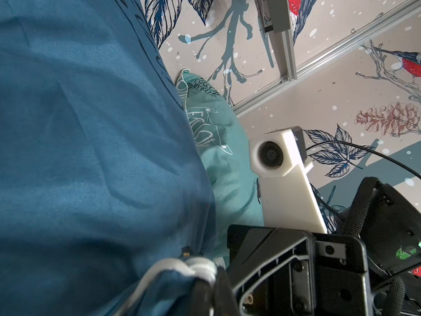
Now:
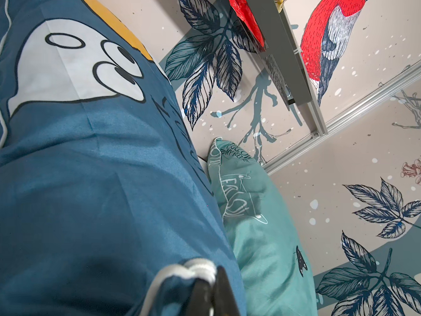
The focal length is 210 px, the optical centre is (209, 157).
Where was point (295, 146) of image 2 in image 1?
[263, 90]
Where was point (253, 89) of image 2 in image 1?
[228, 13]
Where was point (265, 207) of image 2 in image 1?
[230, 139]
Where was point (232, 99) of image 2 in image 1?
[204, 21]
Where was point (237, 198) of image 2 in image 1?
[203, 129]
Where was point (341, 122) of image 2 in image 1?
[311, 68]
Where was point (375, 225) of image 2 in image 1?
[325, 166]
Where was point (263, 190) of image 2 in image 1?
[230, 124]
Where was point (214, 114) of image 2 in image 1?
[182, 38]
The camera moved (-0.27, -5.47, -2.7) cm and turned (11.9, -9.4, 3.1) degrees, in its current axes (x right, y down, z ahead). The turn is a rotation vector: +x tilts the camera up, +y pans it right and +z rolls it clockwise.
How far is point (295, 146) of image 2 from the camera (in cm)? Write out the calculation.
Match in image 1: (263, 90)
Lens distortion: small, but non-square pixels can throw off triangulation
Depth ≈ 92.3 cm
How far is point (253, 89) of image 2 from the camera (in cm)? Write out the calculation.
Match in image 1: (228, 13)
Lens distortion: small, but non-square pixels can throw off triangulation
Depth ≈ 67.0 cm
